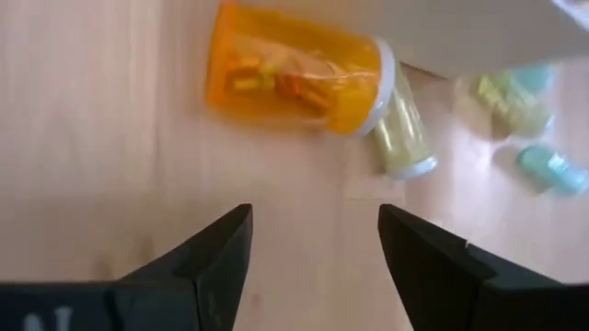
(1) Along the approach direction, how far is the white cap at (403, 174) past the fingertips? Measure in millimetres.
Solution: 57
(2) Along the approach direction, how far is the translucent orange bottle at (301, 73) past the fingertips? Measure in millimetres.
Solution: 30
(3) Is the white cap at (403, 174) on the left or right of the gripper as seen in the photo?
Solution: right
